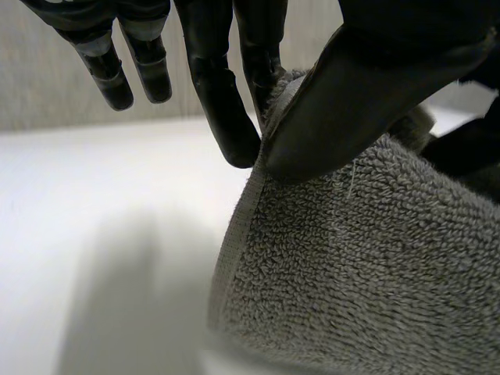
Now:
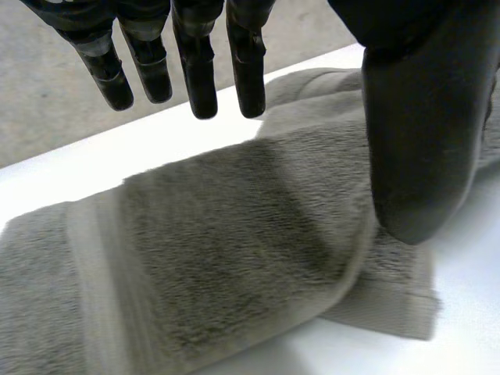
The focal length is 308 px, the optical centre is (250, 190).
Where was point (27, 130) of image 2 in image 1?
[49, 104]
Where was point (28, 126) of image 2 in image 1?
[51, 100]
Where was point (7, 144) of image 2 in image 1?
[26, 112]
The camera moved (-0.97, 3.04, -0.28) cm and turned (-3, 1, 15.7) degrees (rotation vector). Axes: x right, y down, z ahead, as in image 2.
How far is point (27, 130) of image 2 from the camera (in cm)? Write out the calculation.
In image 1: (49, 104)
Lens distortion: small
Without the rotation = (49, 104) rotated by (3, -1, -15.7) degrees = (20, 146)
Parallax in y = 146 - 130 = 16 px
Pixels from centre = 146 - 190 = -44 px
Depth = (focal length * move down - pixels from centre * move ahead) / parallax = (308 * 3.04 - (-44) * (-0.28)) / 16 = (936.32 - 12.32) / 16 = 924 / 16 = 57.8 cm
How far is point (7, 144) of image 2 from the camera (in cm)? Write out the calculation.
In image 1: (26, 112)
Lens distortion: small
Without the rotation = (26, 112) rotated by (3, -1, -15.7) degrees = (0, 160)
Parallax in y = 160 - 144 = 16 px
Pixels from centre = 160 - 190 = -30 px
Depth = (focal length * move down - pixels from centre * move ahead) / parallax = (308 * 3.04 - (-30) * (-0.28)) / 16 = (936.32 - 8.4) / 16 = 927.92 / 16 = 58.0 cm
